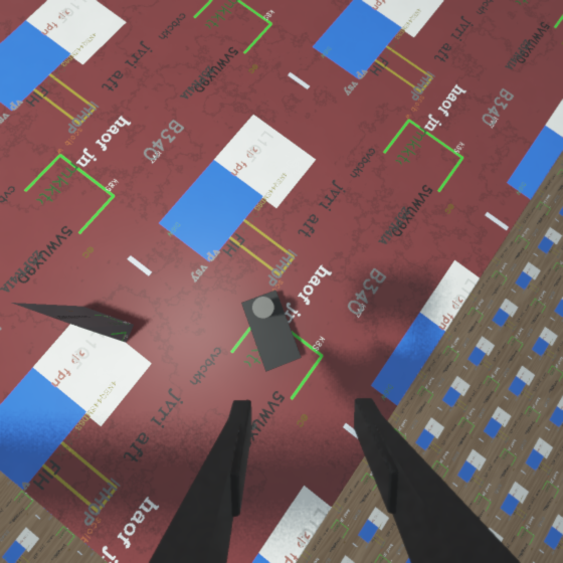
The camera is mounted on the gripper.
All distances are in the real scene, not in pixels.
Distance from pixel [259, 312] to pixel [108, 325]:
14.4 centimeters
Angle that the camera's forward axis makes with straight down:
8°
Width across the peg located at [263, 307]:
1.8 centimeters
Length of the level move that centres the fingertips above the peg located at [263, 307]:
5.4 centimeters
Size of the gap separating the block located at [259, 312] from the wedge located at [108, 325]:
11.8 centimeters
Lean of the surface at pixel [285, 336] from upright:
90°
